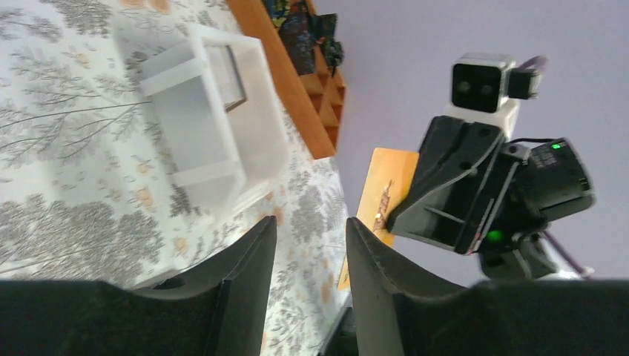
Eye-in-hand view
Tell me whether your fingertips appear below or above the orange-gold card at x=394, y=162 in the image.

below

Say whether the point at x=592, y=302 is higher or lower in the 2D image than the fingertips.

lower

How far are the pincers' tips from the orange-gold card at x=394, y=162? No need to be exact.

7 cm

